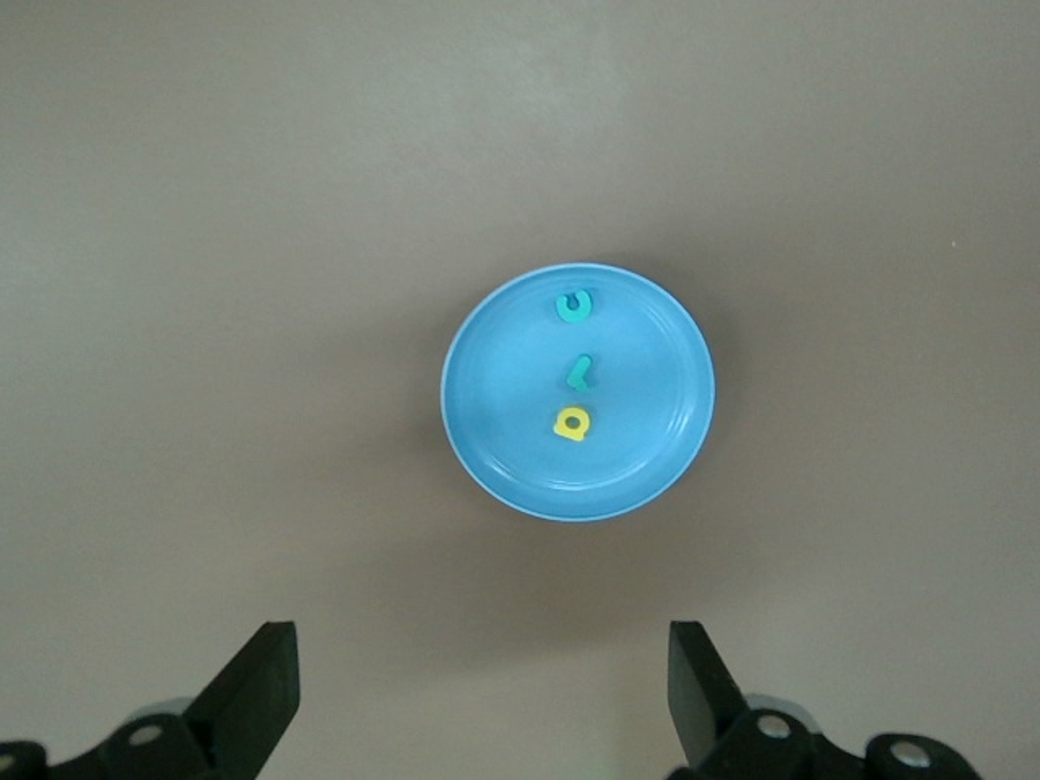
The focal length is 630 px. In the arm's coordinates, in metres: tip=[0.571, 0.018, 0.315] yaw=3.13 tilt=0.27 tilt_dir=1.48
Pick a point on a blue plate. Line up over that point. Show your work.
Blue plate: pixel (579, 377)
Where the gripper would land: (518, 332)
Gap right in the picture ≈ 0.044 m
Gap up in the picture ≈ -0.033 m
Picture right, in the arm's axes = (cos(yaw), sin(yaw)) = (cos(3.13), sin(3.13)) = (-1.000, 0.012)
Picture up, in the arm's axes = (-sin(yaw), cos(yaw)) = (-0.012, -1.000)
Move = gap right × picture right + gap up × picture up = 0.044 × (-1.000, 0.012) + (-0.033) × (-0.012, -1.000) = (-0.044, 0.034) m
New position = tip + move = (0.571, 0.018) + (-0.044, 0.034) = (0.527, 0.052) m
Length of the move = √((-0.044)² + 0.034²) = 0.056 m
Lined up already (within 0.02 m)? 0.056 ≥ 0.02, so no
